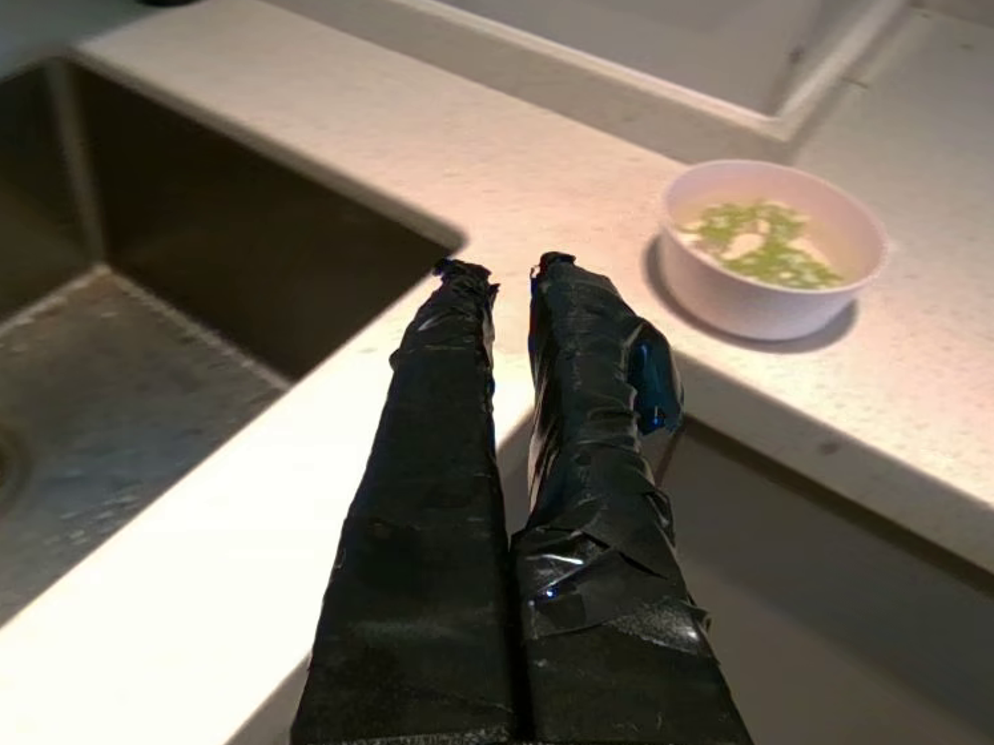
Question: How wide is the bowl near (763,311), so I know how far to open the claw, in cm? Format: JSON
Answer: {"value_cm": 10.9}

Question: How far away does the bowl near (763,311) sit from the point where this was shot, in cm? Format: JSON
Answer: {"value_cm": 44.0}

